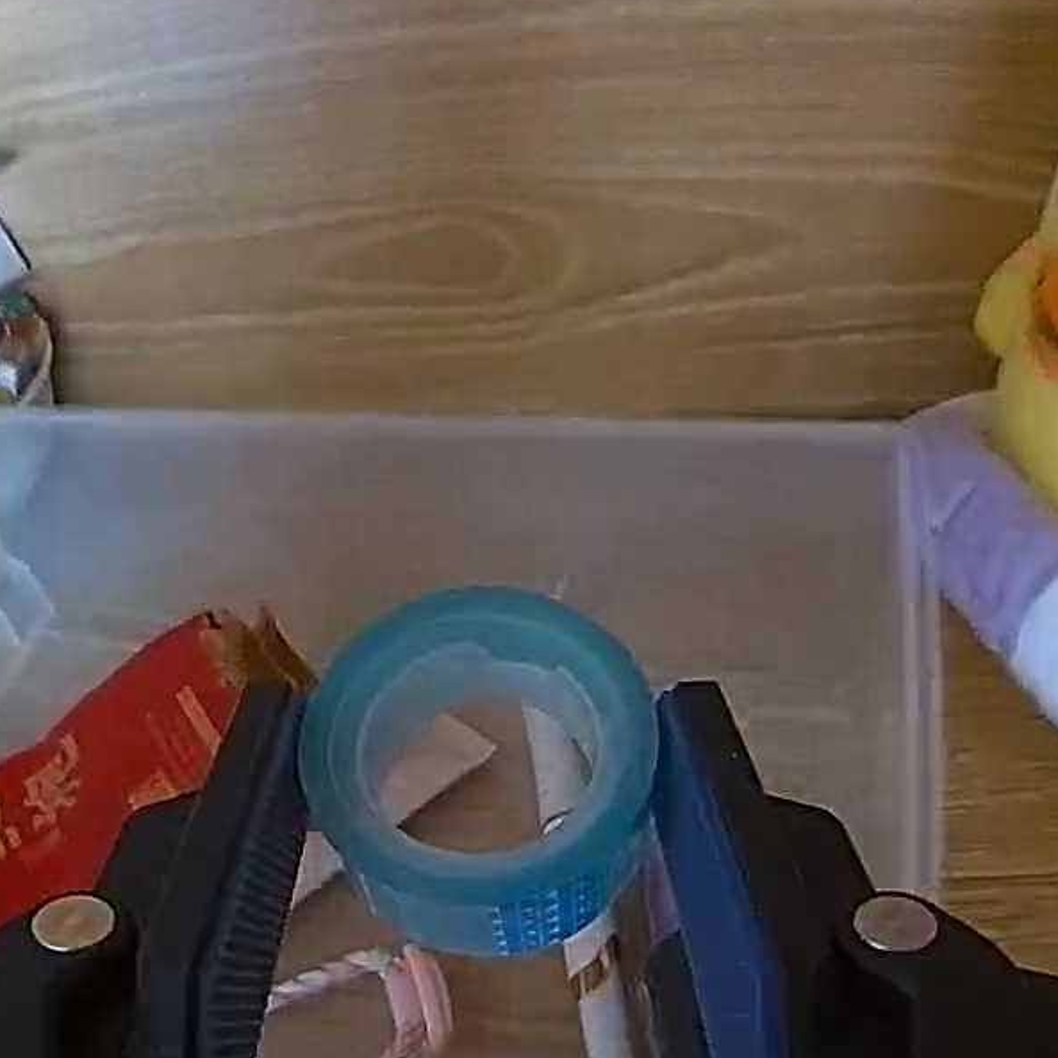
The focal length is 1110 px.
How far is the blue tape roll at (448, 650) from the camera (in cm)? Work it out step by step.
Real span ≈ 4.2 cm
Edge pixels: (478, 587), (478, 953)
Span in the image = 953 - 587 = 366 px
Distance from the camera = focal length * real span / span in the image = 1110 * 4.2 / 366 = 12.7 cm
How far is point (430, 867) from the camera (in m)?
0.11
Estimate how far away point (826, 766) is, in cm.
23.3
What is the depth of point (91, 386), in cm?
38.0
